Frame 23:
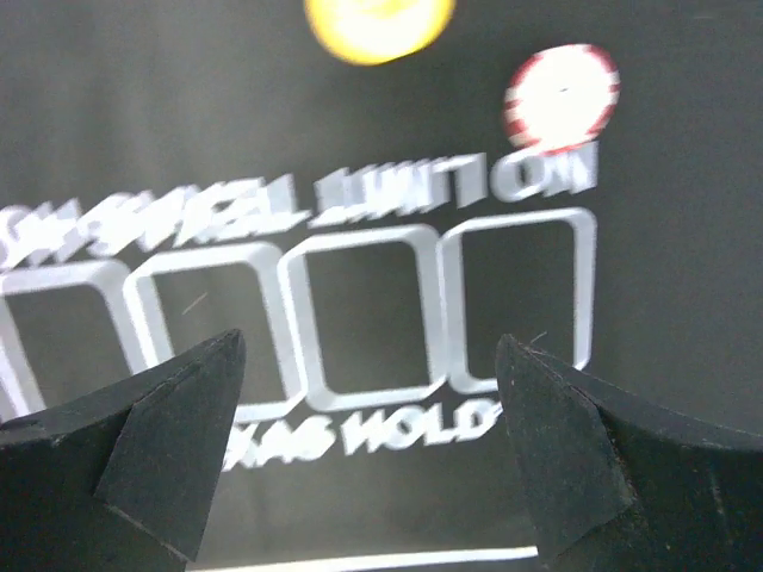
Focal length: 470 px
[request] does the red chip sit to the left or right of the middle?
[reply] Right.
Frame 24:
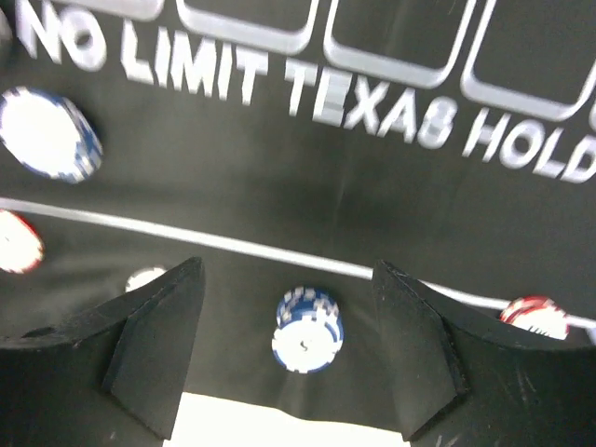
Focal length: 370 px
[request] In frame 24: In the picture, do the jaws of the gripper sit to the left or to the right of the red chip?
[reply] Right.
